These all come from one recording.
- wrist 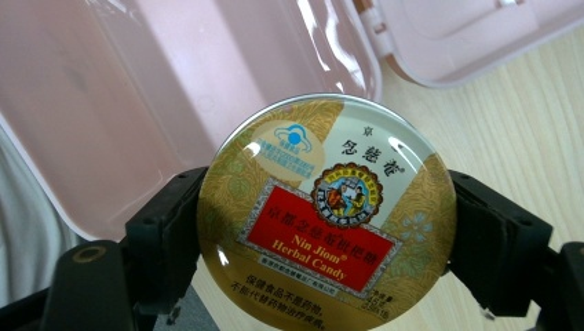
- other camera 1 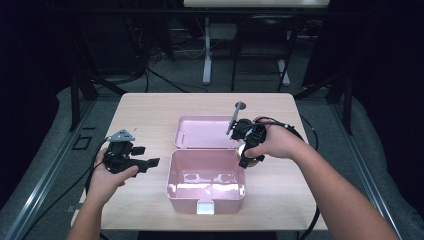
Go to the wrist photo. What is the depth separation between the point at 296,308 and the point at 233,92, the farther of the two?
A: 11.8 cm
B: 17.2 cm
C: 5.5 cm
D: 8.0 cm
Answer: B
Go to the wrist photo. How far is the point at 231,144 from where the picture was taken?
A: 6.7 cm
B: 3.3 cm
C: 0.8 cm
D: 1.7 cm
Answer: A
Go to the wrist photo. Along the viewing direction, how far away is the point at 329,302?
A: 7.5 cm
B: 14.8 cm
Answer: A
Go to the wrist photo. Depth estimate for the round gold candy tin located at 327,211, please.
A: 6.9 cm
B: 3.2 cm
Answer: A
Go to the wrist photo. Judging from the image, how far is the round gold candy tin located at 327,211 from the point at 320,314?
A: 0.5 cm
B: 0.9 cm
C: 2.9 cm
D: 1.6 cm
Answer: C
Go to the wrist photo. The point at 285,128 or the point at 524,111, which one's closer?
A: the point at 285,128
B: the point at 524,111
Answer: A
